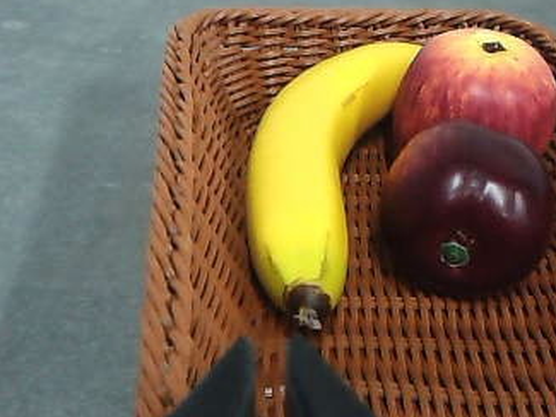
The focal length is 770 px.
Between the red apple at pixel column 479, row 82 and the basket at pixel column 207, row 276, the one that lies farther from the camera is the red apple.
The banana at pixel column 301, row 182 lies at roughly 289 millimeters from the camera.
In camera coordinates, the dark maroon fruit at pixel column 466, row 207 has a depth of 273 millimeters.
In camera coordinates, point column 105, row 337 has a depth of 287 millimeters.
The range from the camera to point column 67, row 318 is 294 millimeters.
